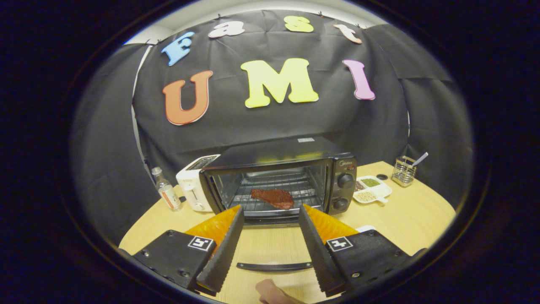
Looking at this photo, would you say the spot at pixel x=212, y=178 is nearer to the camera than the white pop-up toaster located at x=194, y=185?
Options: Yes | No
Yes

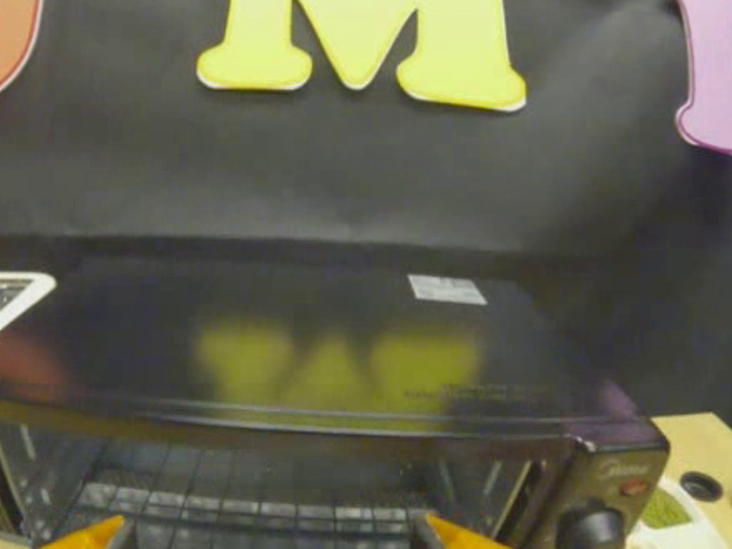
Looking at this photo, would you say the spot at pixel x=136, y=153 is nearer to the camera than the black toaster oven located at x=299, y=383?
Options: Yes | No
No

